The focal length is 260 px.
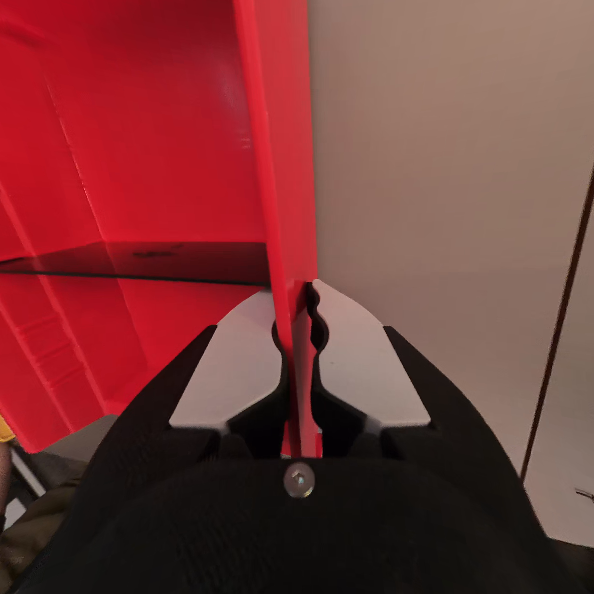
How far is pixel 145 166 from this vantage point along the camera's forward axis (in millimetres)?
176

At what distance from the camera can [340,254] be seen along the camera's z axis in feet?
0.577

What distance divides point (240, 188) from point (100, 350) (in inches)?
7.04

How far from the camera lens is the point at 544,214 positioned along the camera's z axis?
5.32 inches

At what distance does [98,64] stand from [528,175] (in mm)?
250

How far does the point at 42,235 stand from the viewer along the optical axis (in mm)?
184

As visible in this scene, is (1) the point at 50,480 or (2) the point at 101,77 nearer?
(2) the point at 101,77

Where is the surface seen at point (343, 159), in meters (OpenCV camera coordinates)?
(0.028, -0.081, 0.153)

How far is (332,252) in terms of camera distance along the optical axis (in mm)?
177

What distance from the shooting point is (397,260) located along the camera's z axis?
0.546 feet

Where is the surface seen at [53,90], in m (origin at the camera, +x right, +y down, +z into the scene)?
(-0.157, -0.135, 0.174)

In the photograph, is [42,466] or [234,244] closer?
[234,244]

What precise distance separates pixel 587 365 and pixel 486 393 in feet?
0.194

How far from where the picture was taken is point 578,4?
105mm

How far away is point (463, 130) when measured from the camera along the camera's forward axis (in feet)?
0.432

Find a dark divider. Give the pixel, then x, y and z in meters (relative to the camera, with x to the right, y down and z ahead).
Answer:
(143, 260), at (-0.086, -0.021, 0.151)

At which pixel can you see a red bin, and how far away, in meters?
(278,154), 0.081 meters

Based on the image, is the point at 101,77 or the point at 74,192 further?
the point at 74,192

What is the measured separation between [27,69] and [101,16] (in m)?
0.062
